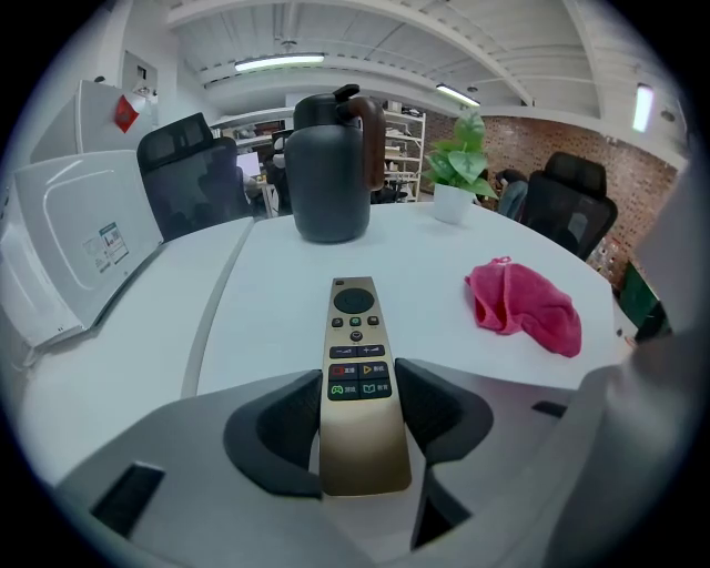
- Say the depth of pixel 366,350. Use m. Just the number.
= 0.102
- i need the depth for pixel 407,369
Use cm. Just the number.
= 8.3
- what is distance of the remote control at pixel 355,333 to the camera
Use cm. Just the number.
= 10.9
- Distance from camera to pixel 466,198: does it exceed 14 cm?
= Yep
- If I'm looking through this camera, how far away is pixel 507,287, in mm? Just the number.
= 125
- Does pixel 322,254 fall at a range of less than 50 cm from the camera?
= Yep
